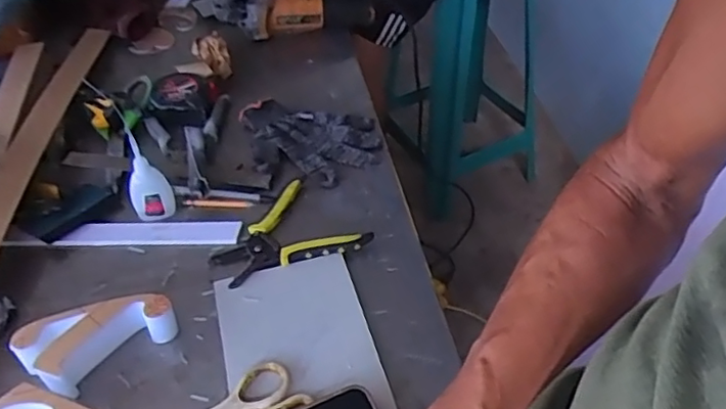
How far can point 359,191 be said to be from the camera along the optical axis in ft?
2.474

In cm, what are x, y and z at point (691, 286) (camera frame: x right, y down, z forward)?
(15.8, 4.0, 30.1)

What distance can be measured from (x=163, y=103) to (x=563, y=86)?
1.324 metres

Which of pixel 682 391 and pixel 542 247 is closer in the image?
pixel 682 391

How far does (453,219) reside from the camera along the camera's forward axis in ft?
6.165

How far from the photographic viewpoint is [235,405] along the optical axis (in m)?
0.538

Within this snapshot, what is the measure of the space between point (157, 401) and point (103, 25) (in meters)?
0.686

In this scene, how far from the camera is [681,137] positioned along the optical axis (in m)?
0.337

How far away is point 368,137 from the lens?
2.689 ft

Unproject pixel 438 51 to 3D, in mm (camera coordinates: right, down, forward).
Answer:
(206, -419, 1717)

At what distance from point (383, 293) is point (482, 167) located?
1.235m

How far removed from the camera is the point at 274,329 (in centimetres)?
60.8

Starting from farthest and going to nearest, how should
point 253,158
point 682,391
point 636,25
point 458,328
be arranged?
point 636,25 > point 458,328 > point 253,158 > point 682,391

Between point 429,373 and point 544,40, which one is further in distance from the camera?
point 544,40

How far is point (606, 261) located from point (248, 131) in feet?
1.818

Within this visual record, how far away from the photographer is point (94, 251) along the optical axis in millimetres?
693

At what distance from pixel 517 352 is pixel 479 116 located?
185.2cm

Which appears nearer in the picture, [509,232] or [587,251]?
[587,251]

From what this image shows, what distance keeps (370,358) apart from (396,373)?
0.090 ft

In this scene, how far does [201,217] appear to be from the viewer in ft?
2.396

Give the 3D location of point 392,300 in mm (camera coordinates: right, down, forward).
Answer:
(30, 97, 636)

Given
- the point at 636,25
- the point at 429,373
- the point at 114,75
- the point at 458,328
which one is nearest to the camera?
the point at 429,373

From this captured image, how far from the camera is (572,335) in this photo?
1.240ft
